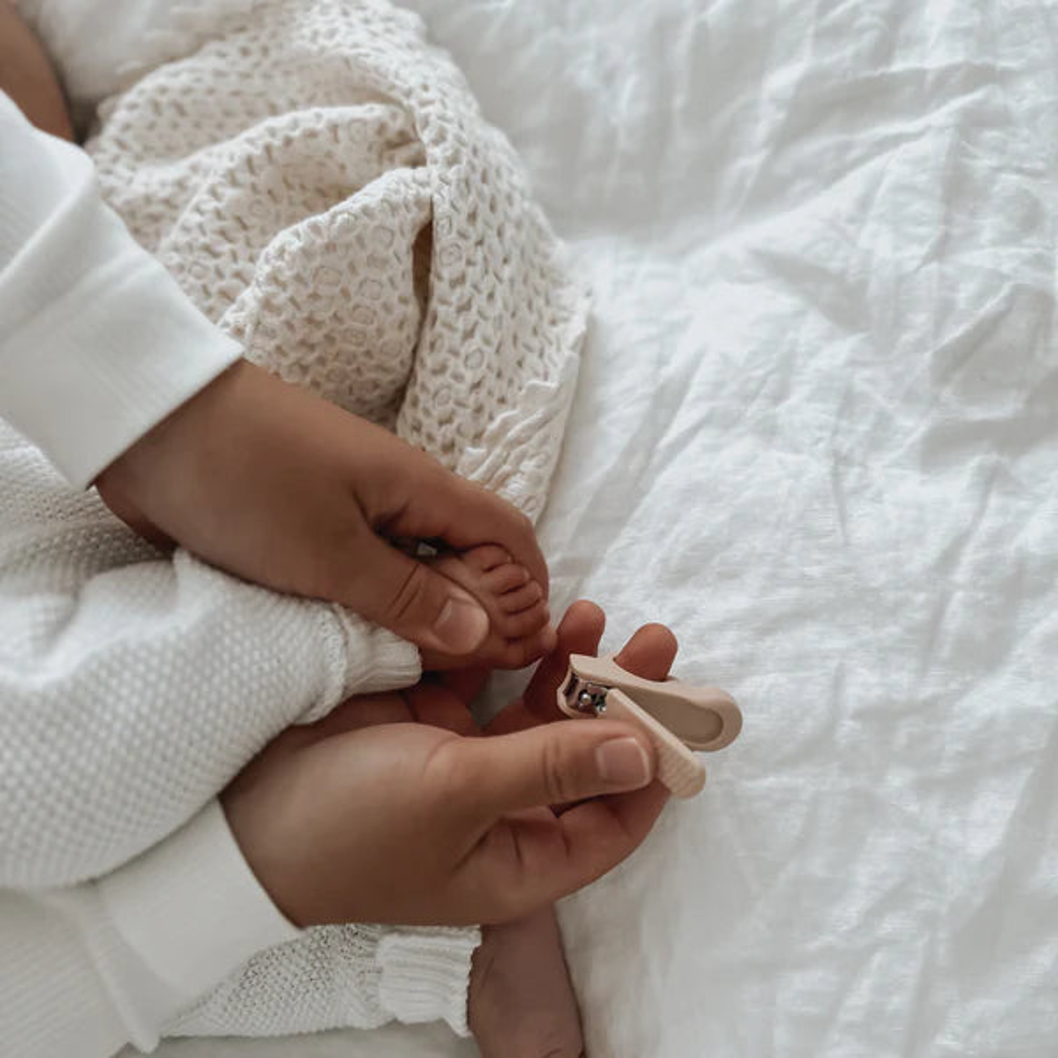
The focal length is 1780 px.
Q: Distance of the beige nail clipper at <655, 715> from the lens?
A: 25.0 in
Q: How long does the beige nail clipper at <655, 715> measure from end to end?
A: 2.4 in
